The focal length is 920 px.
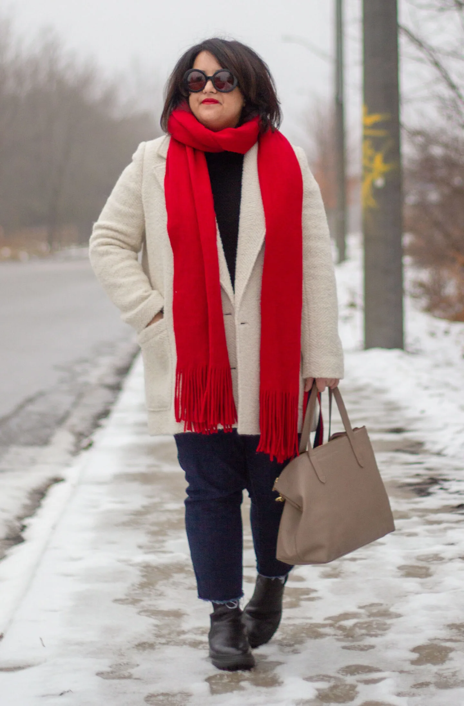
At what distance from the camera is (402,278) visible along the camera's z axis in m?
8.78

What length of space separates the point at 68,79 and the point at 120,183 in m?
59.7

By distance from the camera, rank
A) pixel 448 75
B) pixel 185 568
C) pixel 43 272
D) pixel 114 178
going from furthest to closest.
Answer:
1. pixel 114 178
2. pixel 43 272
3. pixel 448 75
4. pixel 185 568

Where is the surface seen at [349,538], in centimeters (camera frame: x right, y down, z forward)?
(33, 52, 259)

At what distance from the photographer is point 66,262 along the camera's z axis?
42531 mm

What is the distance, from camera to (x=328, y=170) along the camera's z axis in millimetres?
44688

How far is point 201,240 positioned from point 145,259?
0.33 metres

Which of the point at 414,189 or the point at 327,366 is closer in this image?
the point at 327,366

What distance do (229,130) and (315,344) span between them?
26.0 inches

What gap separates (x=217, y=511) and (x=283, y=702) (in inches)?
22.0

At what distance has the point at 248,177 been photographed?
104 inches

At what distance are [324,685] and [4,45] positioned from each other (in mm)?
54073

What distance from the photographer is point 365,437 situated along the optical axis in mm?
2717

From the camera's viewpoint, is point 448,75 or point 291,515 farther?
point 448,75

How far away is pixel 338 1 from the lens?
21.5 meters

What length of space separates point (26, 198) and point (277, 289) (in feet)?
186

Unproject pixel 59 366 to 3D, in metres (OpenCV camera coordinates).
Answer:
(-1.74, 0.14, 9.29)

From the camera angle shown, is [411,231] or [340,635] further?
[411,231]

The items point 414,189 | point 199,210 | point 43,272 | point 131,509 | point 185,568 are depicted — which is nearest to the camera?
point 199,210

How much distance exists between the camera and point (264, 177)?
262cm

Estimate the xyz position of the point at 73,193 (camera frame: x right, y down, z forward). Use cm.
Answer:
(-1040, -1048, 6038)

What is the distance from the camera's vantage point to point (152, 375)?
2744 millimetres

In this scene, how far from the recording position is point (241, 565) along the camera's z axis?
9.15ft
